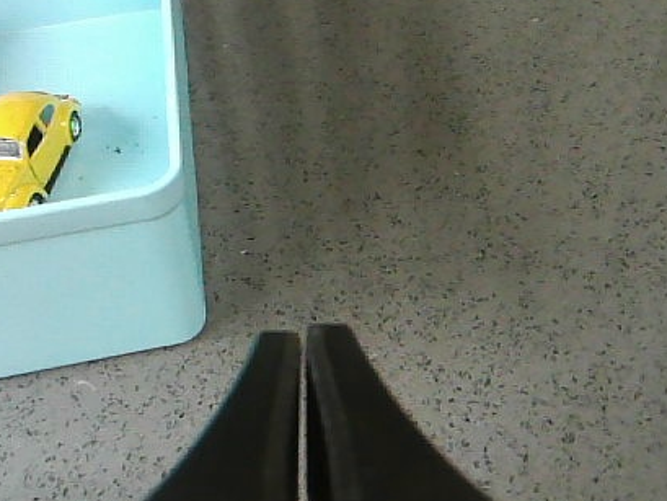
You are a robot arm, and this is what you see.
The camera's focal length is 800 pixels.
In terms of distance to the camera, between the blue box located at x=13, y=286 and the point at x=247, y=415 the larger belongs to the blue box located at x=13, y=286.
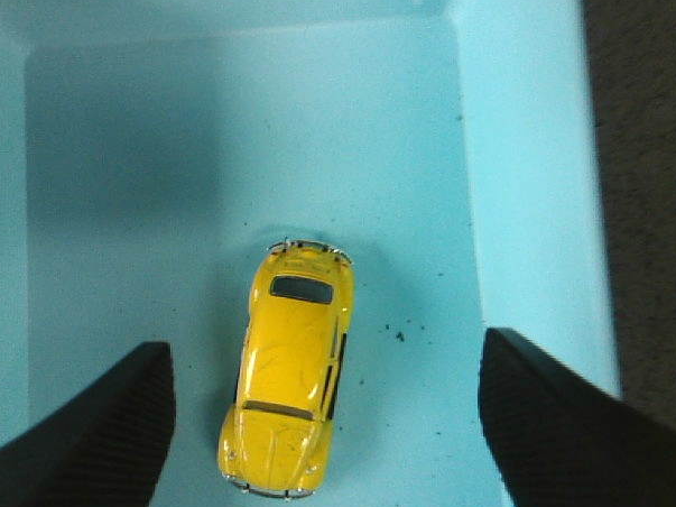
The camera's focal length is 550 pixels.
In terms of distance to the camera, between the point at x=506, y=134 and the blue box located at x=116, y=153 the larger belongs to the blue box located at x=116, y=153.
